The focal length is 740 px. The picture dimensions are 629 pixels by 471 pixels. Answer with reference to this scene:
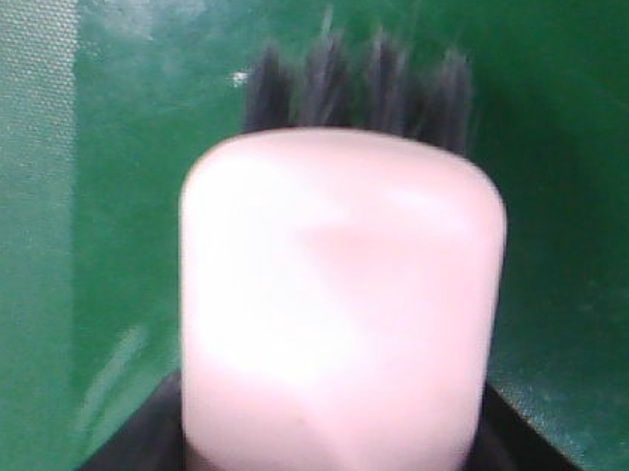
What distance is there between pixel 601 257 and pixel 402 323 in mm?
106

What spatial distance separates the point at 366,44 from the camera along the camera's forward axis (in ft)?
0.543

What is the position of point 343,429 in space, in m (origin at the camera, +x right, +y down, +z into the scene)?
(0.004, 0.026, 0.098)

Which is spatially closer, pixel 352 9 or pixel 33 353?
pixel 352 9

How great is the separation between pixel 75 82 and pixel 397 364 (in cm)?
12.0

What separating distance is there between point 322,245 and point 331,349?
1.4cm

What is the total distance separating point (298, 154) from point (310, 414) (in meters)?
0.034

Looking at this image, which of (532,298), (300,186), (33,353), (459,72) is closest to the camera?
(300,186)

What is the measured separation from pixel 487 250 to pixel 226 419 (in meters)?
0.042

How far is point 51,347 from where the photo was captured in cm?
20.8

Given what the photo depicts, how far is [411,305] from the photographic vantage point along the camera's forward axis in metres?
0.095

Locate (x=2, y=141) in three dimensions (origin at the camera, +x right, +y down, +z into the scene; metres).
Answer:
(-0.077, -0.023, 0.186)

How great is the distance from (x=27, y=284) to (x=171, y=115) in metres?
0.064

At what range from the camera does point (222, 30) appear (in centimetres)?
16.9

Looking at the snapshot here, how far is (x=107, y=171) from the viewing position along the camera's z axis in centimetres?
18.7

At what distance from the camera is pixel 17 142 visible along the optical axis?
18.6 centimetres

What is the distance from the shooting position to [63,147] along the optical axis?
7.29 inches

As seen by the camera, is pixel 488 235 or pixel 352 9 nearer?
pixel 488 235

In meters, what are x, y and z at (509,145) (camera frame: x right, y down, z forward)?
(0.046, -0.021, 0.173)

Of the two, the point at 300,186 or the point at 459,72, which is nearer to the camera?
the point at 300,186

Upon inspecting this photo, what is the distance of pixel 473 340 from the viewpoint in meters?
0.100

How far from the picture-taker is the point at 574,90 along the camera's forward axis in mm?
168

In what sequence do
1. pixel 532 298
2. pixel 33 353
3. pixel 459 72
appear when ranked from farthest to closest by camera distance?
pixel 33 353
pixel 532 298
pixel 459 72
